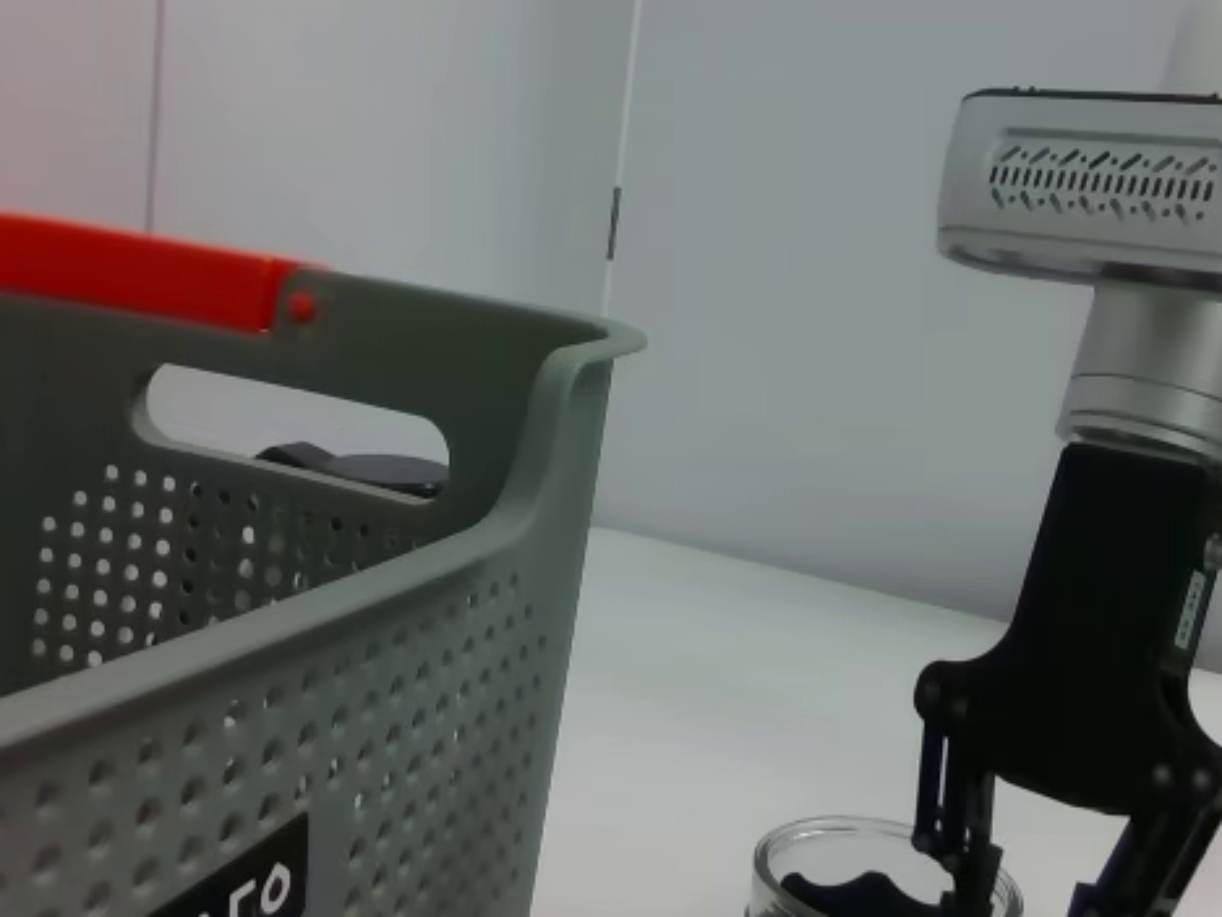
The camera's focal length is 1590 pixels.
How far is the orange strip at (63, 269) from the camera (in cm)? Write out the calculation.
Actual size: about 2.5 cm
Endpoints: (60, 300), (69, 222)
Size in the image = sqrt((69 - 60)^2 + (300 - 222)^2) = 79 px
Distance from the camera = focal length * actual size / size in the image = 1590 * 2.5 / 79 = 50.3 cm
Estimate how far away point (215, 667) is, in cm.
25.2
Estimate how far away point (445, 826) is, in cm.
35.1
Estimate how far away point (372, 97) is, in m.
0.71
